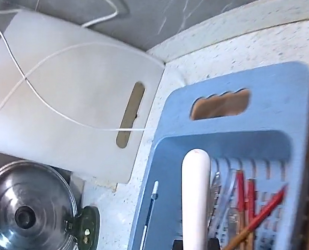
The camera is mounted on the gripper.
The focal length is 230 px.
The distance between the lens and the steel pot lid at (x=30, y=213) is 52.6 cm.
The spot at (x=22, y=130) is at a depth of 36.8 cm.
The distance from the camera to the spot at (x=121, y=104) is 45.9 cm.
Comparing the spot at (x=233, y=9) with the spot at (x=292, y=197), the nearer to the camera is the spot at (x=292, y=197).
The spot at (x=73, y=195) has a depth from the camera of 64.5 cm.
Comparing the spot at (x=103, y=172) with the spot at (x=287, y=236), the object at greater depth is the spot at (x=103, y=172).
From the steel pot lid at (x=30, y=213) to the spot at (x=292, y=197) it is 61.4 cm.
